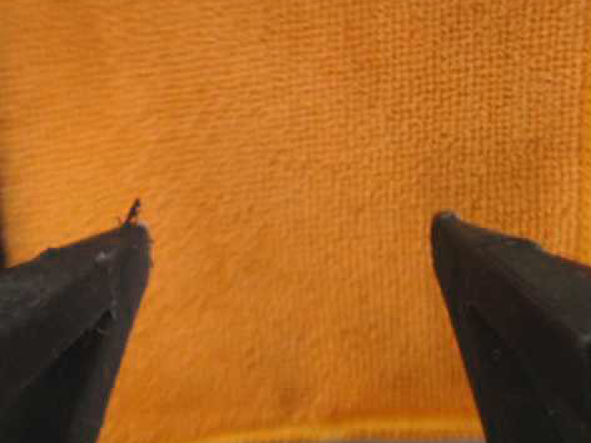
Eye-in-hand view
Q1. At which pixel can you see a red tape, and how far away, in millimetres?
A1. Not in view

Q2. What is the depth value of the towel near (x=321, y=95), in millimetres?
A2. 186

